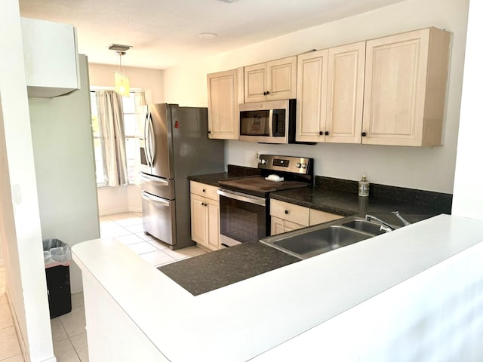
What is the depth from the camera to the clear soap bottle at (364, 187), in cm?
282.8
